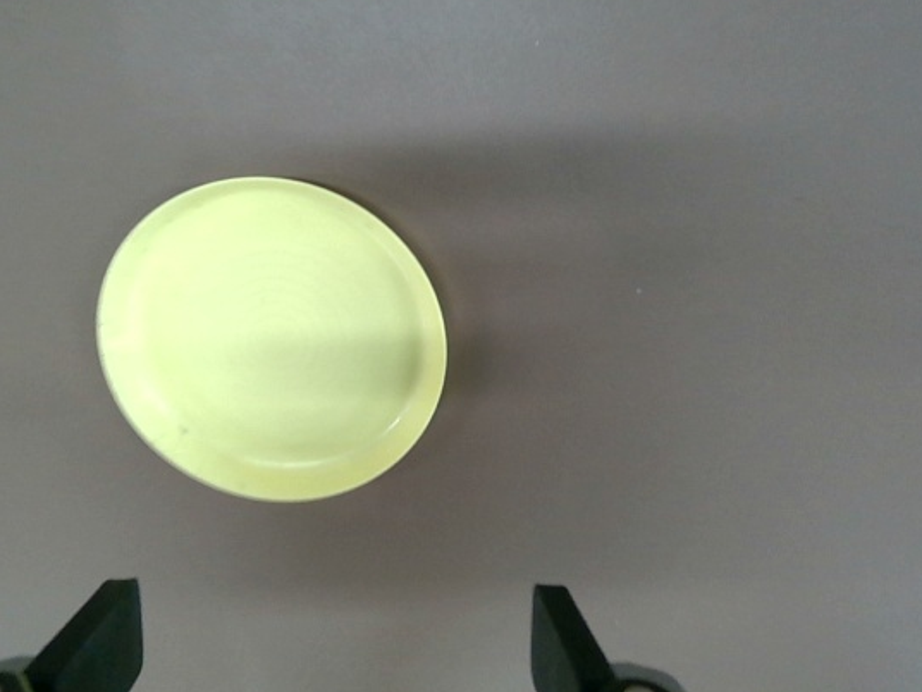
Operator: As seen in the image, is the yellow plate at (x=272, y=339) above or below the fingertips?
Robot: Above
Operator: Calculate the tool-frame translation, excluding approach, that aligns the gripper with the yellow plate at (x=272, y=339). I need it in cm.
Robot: Left: 5.0 cm; up: 4.4 cm
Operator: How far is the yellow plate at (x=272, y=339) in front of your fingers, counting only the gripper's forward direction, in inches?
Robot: 8.3 in
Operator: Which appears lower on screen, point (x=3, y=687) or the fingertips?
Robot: Point (x=3, y=687)
